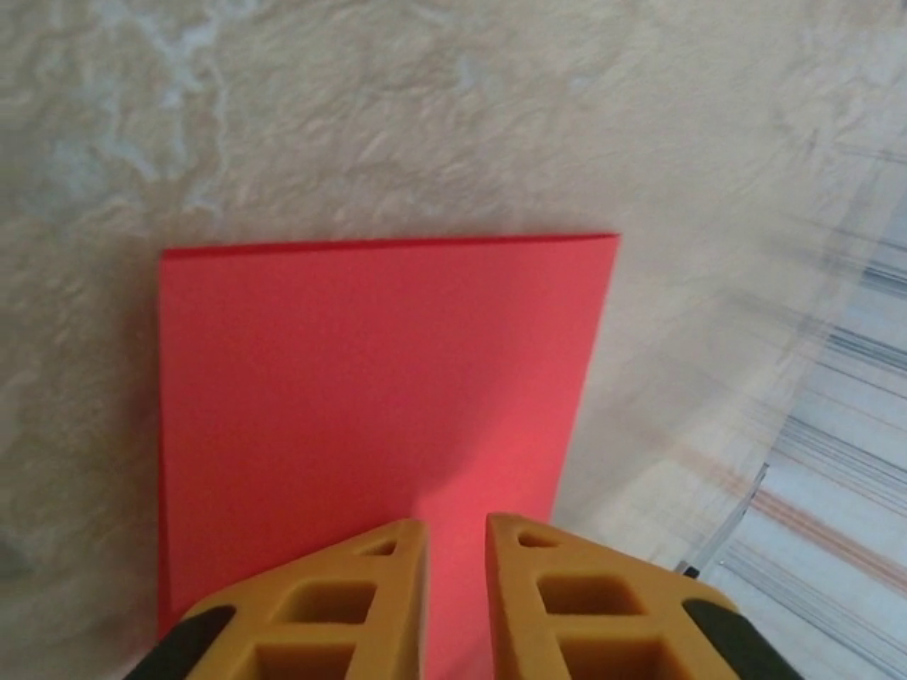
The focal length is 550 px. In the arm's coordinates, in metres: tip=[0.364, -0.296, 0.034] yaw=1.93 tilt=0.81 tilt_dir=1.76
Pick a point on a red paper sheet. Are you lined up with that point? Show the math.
Red paper sheet: at (360, 386)
Where the gripper would land if lowered vertically: (403, 497)
Offset right in the picture ≈ -0.006 m
Offset up in the picture ≈ 0.029 m
Picture right, in the arm's axes = (cos(yaw), sin(yaw)) = (cos(1.93), sin(1.93)) = (-0.352, 0.936)
Picture up, in the arm's axes = (-sin(yaw), cos(yaw)) = (-0.936, -0.352)
Move = offset right × picture right + offset up × picture up = -0.006 × (-0.352, 0.936) + 0.029 × (-0.936, -0.352) = (-0.025, -0.016) m
Target = tip + move = (0.364, -0.296) + (-0.025, -0.016) = (0.339, -0.312) m
Distance to move = √((-0.025)² + (-0.016)²) = 0.030 m
Lined up (within 0.02 m)? 0.030 ≥ 0.02, so no
